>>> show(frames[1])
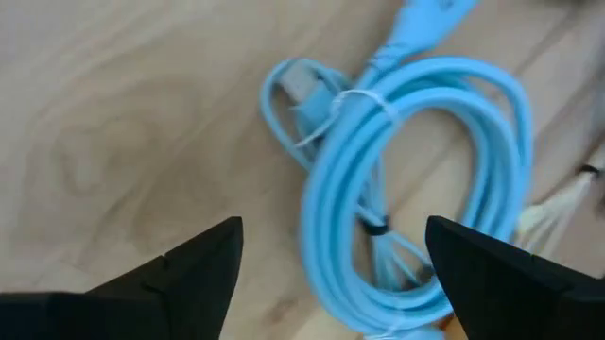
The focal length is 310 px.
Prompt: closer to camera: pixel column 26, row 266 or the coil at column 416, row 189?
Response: pixel column 26, row 266

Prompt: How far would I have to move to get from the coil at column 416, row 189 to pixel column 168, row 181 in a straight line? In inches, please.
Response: 4.6 inches

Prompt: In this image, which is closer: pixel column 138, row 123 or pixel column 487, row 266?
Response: pixel column 487, row 266

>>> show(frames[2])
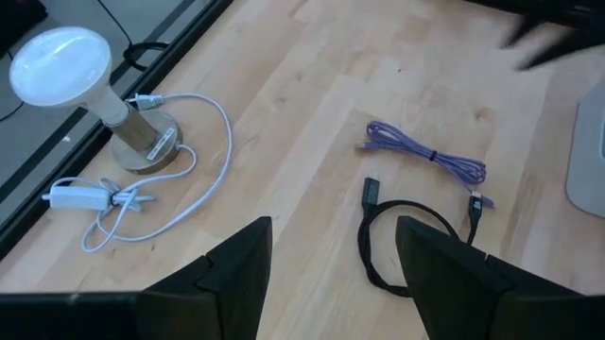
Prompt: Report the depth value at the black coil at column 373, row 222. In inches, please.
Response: 14.7 inches

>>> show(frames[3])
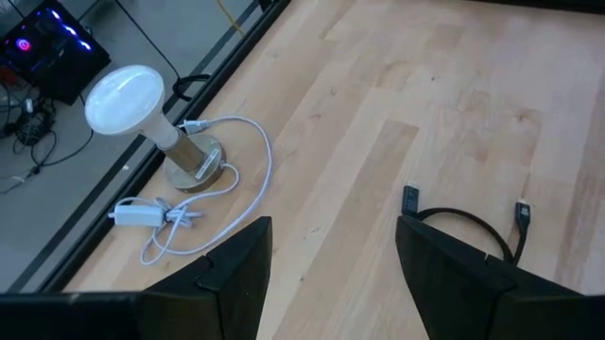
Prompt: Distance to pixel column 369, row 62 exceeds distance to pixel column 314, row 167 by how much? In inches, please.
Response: 2.8 inches

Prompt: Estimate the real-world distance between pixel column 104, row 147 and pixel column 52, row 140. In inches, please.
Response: 17.8 inches

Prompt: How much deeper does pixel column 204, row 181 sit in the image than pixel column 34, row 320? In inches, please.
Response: 16.2 inches

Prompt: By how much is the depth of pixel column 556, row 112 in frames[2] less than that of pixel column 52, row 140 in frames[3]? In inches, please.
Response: 60.4 inches

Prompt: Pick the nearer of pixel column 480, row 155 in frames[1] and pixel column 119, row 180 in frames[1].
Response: pixel column 119, row 180 in frames[1]

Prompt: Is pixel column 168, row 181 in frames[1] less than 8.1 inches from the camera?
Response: yes

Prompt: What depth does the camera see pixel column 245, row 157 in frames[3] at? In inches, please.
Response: 18.6 inches

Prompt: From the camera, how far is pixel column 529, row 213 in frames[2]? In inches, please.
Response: 14.3 inches

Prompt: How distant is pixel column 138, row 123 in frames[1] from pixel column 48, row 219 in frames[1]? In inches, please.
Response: 1.7 inches

